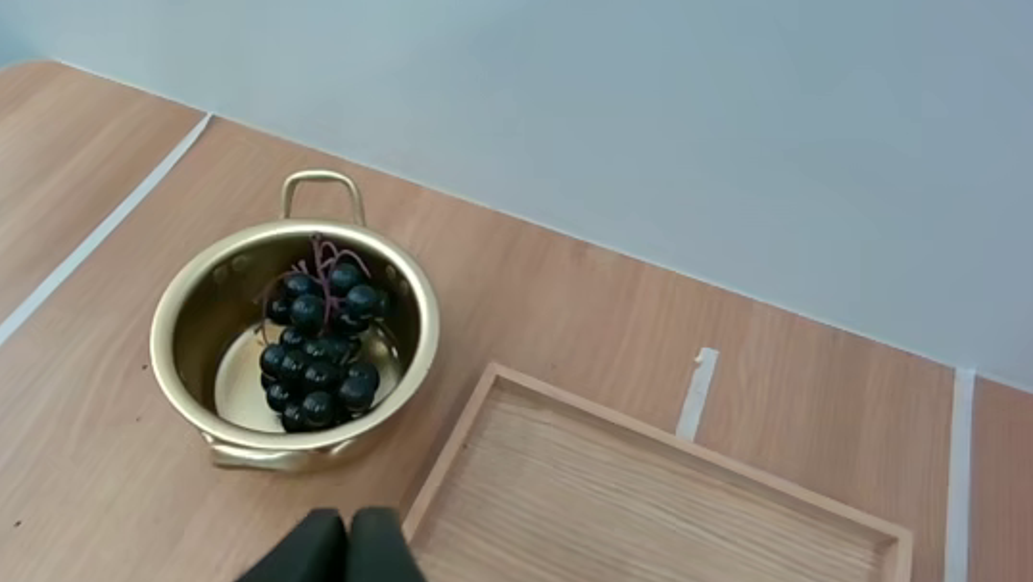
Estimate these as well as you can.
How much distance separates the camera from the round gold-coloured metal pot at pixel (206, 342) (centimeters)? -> approx. 47.4 cm
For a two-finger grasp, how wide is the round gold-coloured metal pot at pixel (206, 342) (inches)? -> approx. 6.3 in
